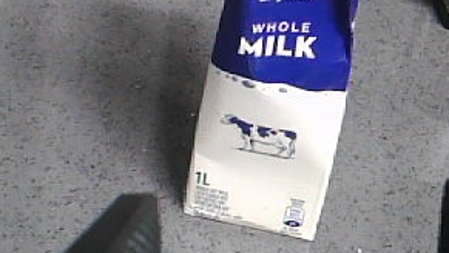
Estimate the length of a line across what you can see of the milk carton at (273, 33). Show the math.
Physical size ≈ 6.3 cm
Opposite edges: (219, 22), (351, 49)
Size in pixels = √((351 − 219)² + (49 − 22)²) = 135 px
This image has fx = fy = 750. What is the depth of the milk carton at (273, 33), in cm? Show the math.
Distance from the camera = focal length × physical size / size in pixels = 750 × 6.3 / 135 = 35.0 cm
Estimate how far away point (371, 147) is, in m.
0.502
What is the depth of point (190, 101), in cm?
50.3
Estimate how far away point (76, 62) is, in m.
0.514
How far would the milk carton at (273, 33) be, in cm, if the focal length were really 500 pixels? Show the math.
Distance from the camera = focal length × physical size / size in pixels = 500 × 6.3 / 135 = 23.3 cm
